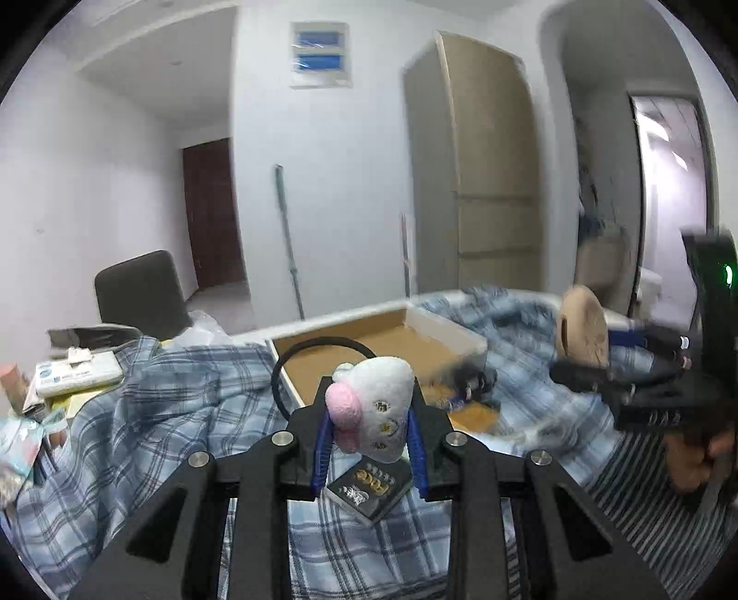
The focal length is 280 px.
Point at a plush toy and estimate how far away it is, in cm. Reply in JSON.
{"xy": [370, 394], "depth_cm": 9.9}
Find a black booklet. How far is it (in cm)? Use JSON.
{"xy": [370, 488], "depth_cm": 18.7}
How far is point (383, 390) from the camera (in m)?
0.099
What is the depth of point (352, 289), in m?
1.585
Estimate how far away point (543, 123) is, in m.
1.156
